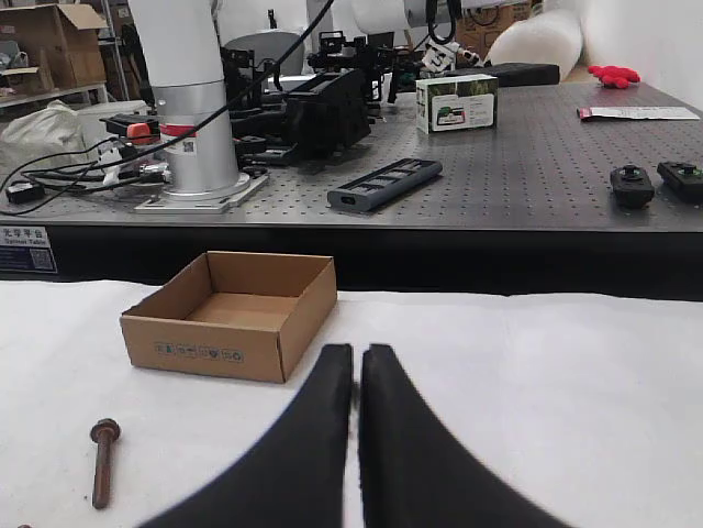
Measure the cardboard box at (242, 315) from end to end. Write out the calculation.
True size: about 17.3 cm
Opposite edges: (130, 308), (323, 321)
Size in pixels = sqrt((323 - 130)^2 + (321 - 308)^2) = 193 px
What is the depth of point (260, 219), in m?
0.671
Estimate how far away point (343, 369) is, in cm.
11.4
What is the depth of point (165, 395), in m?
0.450
